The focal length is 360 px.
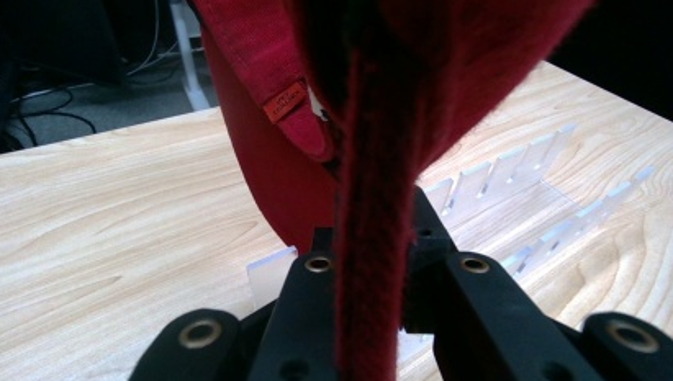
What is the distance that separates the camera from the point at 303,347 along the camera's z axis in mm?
55

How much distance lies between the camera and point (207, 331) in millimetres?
60

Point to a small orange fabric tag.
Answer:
(287, 102)

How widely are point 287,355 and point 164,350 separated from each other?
0.74 inches

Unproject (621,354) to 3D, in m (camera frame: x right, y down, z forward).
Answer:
(0.042, 0.024, 0.052)

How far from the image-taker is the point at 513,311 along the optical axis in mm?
60

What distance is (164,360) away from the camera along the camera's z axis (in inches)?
2.06

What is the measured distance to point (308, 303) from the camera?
0.065m

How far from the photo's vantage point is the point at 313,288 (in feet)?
0.227

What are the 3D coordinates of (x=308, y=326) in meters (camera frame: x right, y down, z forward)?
(-0.005, 0.023, 0.059)

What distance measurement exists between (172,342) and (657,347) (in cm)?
7.4

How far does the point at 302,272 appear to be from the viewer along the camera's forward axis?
0.244 ft

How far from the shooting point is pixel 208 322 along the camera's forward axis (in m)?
0.060

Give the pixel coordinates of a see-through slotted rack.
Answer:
[518, 182]

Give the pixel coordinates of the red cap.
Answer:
(452, 67)

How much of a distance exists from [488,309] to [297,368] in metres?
0.034
